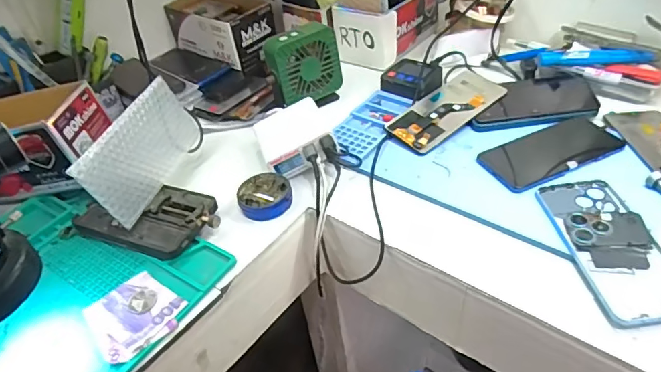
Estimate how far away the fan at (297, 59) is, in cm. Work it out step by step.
Opposite edges: (295, 27), (319, 105)
Real span ≈ 11.6 cm
Span in the image = √((319 − 295)² + (105 − 27)²) = 82 px
Focal length ≈ 470 px
Depth = focal length × real span ÷ span in the image = 470 × 11.6 ÷ 82 = 66.5 cm
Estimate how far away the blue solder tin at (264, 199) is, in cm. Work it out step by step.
Opposite edges: (236, 195), (292, 195)
Real span ≈ 6.6 cm
Span in the image = 292 − 236 = 56 px
Depth = focal length × real span ÷ span in the image = 470 × 6.6 ÷ 56 = 55.4 cm
